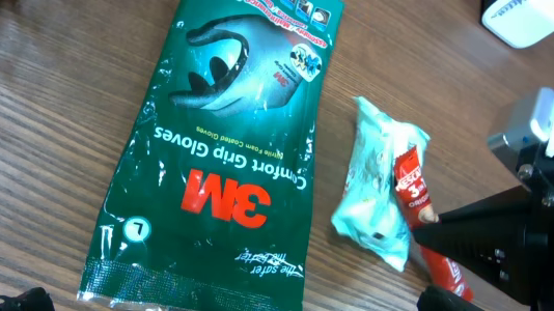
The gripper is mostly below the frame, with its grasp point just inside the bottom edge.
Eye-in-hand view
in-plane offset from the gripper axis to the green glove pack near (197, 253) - left 0.028 metres, down 0.057 metres
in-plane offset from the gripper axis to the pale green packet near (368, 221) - right 0.093 metres, down 0.059 metres
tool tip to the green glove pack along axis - 0.100 metres
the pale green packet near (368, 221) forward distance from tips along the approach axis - 0.140 metres
